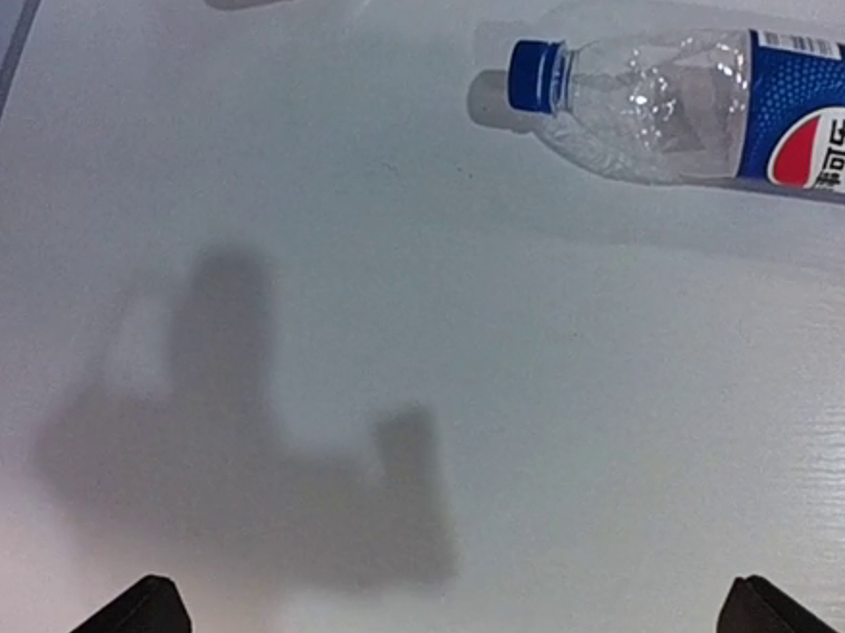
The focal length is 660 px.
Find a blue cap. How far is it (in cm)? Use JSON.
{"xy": [534, 60], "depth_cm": 24.9}
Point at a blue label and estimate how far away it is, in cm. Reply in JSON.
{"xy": [842, 122], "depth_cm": 20.4}
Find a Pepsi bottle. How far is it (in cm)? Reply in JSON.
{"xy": [776, 112], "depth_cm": 21.1}
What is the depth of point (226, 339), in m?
0.314
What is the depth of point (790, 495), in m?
0.237
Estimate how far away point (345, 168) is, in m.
0.312
